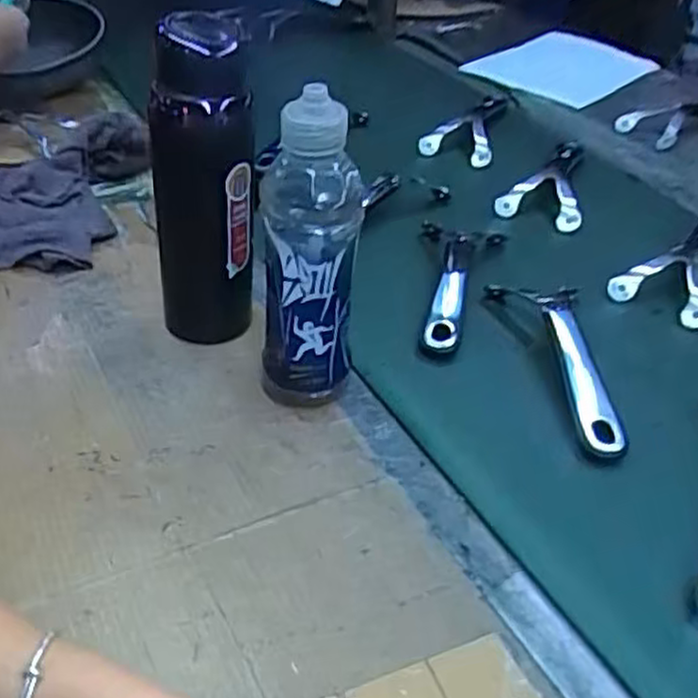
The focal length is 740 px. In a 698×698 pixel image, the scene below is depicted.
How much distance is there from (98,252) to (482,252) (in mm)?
381

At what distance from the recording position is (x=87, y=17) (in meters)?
1.096

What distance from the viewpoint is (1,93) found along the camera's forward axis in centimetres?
95.8

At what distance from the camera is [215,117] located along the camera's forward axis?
0.543 m

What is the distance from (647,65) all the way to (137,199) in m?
0.934

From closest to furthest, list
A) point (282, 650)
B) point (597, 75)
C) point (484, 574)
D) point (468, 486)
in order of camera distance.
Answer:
1. point (282, 650)
2. point (484, 574)
3. point (468, 486)
4. point (597, 75)

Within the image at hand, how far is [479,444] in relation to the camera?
0.562 metres

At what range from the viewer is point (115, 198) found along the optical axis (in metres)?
0.811

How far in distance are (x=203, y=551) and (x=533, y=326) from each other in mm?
364

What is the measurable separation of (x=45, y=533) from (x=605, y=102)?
108.2cm

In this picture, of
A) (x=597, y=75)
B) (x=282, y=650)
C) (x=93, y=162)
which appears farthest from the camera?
(x=597, y=75)

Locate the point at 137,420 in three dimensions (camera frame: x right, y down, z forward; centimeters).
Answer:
(-16.2, 5.5, 54.9)

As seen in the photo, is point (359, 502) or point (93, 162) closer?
point (359, 502)

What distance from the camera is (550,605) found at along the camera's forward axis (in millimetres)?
454

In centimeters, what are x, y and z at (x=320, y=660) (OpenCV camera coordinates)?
(-1.6, 18.0, 40.9)

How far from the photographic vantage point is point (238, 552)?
46.5 cm

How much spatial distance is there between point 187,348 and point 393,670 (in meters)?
0.329

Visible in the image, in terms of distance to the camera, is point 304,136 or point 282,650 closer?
point 282,650

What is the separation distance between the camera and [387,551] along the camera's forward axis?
475 mm

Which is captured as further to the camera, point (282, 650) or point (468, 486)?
point (468, 486)

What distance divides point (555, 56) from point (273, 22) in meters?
0.482

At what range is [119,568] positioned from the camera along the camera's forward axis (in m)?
0.445

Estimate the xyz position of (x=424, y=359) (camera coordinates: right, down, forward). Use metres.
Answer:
(0.062, 0.011, 0.631)
